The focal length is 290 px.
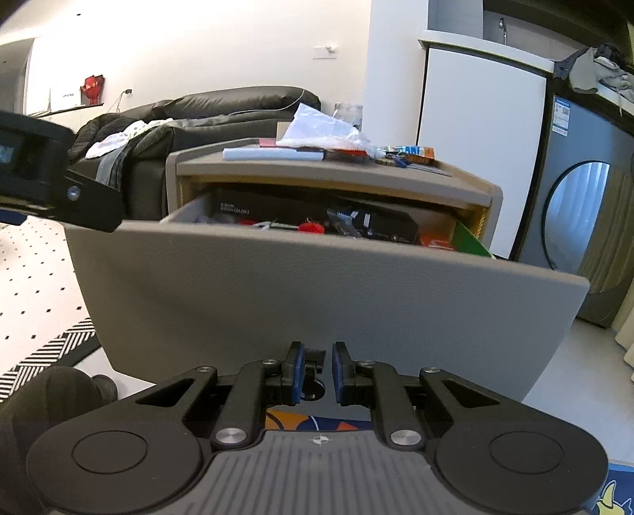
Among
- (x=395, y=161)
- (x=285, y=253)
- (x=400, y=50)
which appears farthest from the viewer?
(x=400, y=50)

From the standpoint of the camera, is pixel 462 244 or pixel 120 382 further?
pixel 120 382

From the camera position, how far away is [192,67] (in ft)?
6.191

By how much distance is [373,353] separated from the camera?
0.509 ft

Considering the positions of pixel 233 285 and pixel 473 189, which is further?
pixel 473 189

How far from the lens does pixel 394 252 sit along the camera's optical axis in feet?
0.422

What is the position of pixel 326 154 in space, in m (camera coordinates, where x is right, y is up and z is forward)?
(0.013, 0.184, 0.402)

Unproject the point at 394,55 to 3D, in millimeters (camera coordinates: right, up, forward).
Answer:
(319, 937, 929)

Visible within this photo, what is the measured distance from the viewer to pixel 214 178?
362 millimetres

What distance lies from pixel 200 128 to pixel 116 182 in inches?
20.63

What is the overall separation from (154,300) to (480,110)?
3.712 ft

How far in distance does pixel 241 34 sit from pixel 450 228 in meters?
2.282

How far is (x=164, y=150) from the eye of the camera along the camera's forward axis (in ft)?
2.807

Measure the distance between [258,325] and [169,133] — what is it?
37.50 inches

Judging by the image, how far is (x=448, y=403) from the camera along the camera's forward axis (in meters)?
0.067

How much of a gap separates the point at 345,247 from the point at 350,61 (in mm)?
1860

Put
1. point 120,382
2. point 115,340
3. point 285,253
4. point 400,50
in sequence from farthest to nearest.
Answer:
1. point 400,50
2. point 120,382
3. point 115,340
4. point 285,253

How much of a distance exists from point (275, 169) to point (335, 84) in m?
1.626

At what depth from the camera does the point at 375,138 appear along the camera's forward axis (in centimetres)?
114.8

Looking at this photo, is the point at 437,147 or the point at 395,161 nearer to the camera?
the point at 395,161

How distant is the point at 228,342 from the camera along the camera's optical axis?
0.160 meters

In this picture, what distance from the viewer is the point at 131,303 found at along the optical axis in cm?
15.3

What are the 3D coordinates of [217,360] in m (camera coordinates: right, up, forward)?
(-0.061, -0.048, 0.167)
